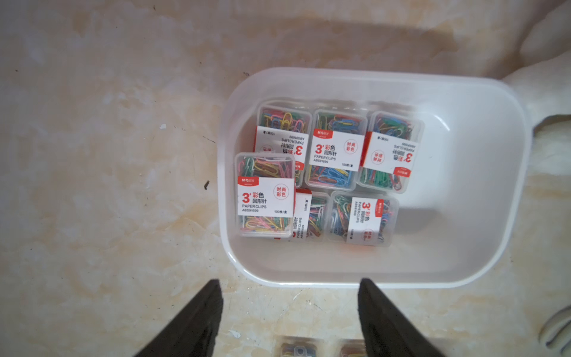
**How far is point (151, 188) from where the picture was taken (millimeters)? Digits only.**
218

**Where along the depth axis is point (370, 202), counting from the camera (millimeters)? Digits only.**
200

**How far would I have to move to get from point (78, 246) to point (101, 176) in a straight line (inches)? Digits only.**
3.3

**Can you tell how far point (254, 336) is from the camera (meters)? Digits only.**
0.258

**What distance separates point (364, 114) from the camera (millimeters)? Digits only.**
202

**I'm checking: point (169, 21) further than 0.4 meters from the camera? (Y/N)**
N

